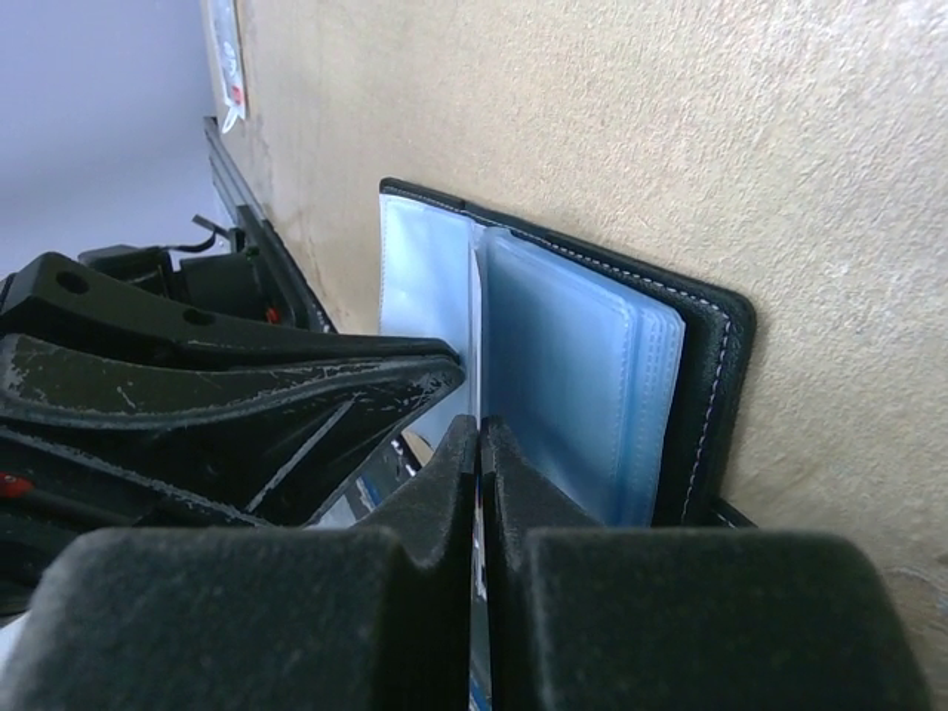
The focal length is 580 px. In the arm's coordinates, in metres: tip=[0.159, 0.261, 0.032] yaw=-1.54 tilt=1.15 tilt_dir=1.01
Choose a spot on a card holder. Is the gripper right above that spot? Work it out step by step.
Card holder: pixel (462, 240)
Spot straight below the gripper: (531, 412)
Offset right in the image: about -0.037 m
Offset up in the image: about 0.041 m
Image right, in the arm's axes = (cos(yaw), sin(yaw)) = (cos(-1.54), sin(-1.54)) = (0.031, -1.000)
Image up, in the arm's axes = (-sin(yaw), cos(yaw)) = (1.000, 0.031)
Move = offset right * image right + offset up * image up = -0.037 * (0.031, -1.000) + 0.041 * (1.000, 0.031) = (0.040, 0.038) m
New position = tip + move = (0.159, 0.261) + (0.040, 0.038) = (0.199, 0.299) m
Distance to move = sqrt(0.040^2 + 0.038^2) = 0.055 m
Lined up (within 0.02 m)? 0.055 >= 0.02, so no
